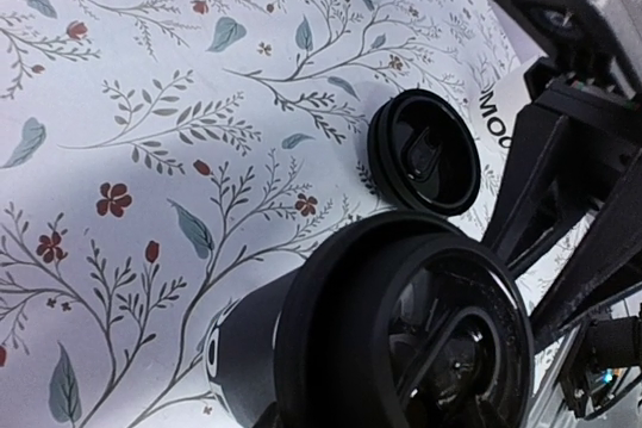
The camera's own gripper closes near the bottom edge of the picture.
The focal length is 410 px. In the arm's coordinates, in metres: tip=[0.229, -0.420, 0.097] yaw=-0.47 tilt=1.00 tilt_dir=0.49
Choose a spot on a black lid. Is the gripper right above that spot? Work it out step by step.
Black lid: at (422, 149)
Spot straight below the gripper: (379, 421)
Gap right in the image: about 0.119 m
Gap up in the image: about 0.151 m
Image right, in the arm's axes = (cos(yaw), sin(yaw)) = (cos(-0.47), sin(-0.47)) = (0.892, -0.453)
Image up, in the arm's axes = (-sin(yaw), cos(yaw)) = (0.453, 0.892)
Move = gap right * image right + gap up * image up = 0.119 * (0.892, -0.453) + 0.151 * (0.453, 0.892) = (0.175, 0.081) m
Target = tip + move = (0.229, -0.420) + (0.175, 0.081) = (0.404, -0.339) m
Distance to move = sqrt(0.175^2 + 0.081^2) = 0.193 m
Lined up (within 0.02 m)? 0.193 >= 0.02, so no
